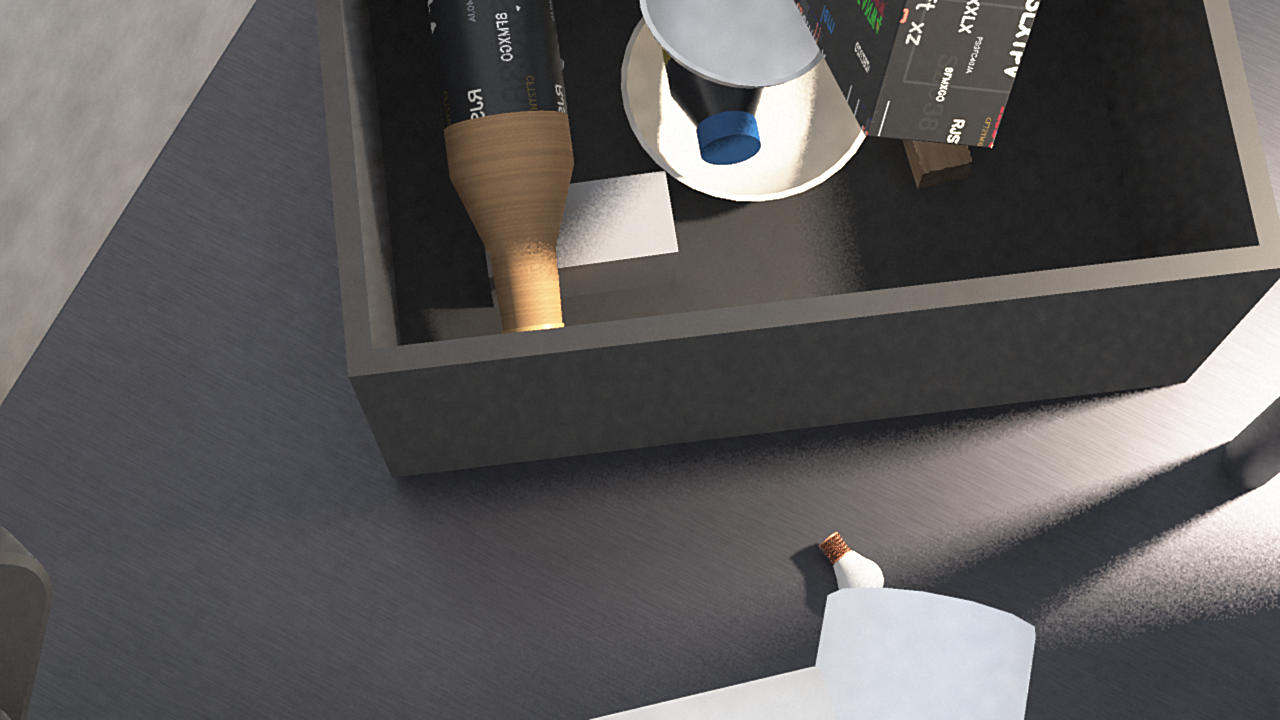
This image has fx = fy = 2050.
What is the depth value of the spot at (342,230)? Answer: 87.2 centimetres.
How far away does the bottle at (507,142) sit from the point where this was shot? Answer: 95.6 centimetres.
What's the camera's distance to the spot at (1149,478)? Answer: 101.8 centimetres.
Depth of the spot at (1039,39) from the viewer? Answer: 108.6 centimetres.
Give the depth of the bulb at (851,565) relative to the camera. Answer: 98.3 centimetres.
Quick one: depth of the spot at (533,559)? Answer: 100.3 centimetres.
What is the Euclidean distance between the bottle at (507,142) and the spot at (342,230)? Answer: 11.6 centimetres.
